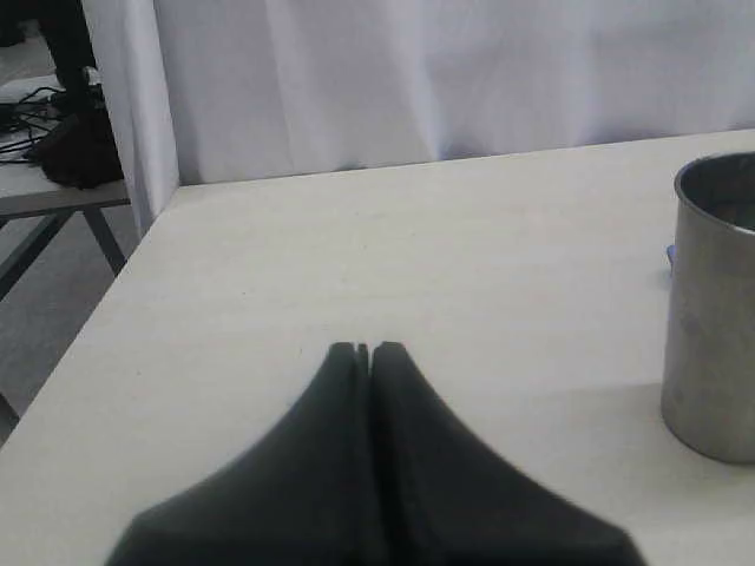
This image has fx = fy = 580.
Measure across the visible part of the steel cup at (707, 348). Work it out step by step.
True size ≈ 15.5 cm
Edges: (707, 156), (707, 456)
Size in the image = 456 − 156 = 300 px
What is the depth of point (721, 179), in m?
0.292
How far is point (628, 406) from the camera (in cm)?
34.2
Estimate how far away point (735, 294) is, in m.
0.246
